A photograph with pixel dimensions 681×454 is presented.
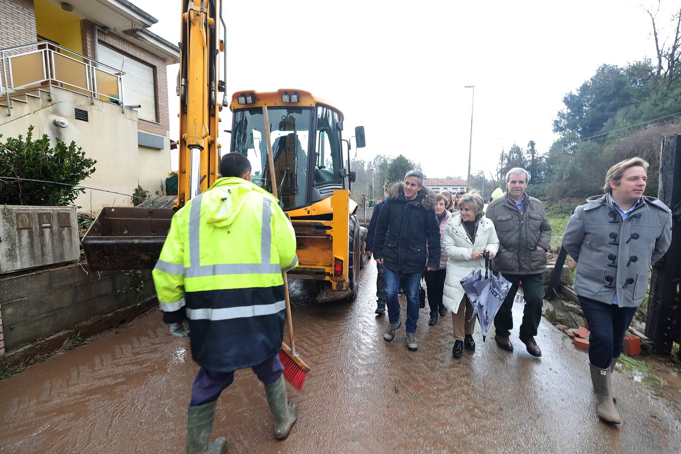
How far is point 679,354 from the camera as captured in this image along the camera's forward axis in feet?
10.8

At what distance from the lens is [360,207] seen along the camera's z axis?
75.1 ft

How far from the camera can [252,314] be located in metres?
1.87

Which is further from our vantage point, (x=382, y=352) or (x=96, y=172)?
(x=96, y=172)

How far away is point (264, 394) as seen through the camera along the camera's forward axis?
281 cm

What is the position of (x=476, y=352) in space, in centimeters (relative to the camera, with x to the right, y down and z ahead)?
(147, 135, 361)

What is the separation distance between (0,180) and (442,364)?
4731mm

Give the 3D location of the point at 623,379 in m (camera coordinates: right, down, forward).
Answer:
(2.55, 1.38, 3.02)

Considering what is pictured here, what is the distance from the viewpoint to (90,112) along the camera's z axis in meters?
7.49

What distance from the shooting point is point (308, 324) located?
442 centimetres

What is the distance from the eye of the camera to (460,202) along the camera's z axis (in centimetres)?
354

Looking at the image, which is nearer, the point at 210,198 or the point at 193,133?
the point at 210,198

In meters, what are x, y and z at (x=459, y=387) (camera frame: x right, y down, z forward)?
(1.04, 1.41, 2.94)

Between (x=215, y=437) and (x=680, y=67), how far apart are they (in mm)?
28239

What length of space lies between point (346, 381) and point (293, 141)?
311 cm

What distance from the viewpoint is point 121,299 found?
421 cm

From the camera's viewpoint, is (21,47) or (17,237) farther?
(21,47)

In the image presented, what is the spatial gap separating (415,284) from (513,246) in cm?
108

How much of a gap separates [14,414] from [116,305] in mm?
1730

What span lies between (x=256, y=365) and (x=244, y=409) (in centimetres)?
83

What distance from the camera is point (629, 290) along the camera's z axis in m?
2.47

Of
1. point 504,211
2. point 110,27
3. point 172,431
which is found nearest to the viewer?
point 172,431

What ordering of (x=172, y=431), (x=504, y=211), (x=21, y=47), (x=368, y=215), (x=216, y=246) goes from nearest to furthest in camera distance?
(x=216, y=246)
(x=172, y=431)
(x=504, y=211)
(x=21, y=47)
(x=368, y=215)
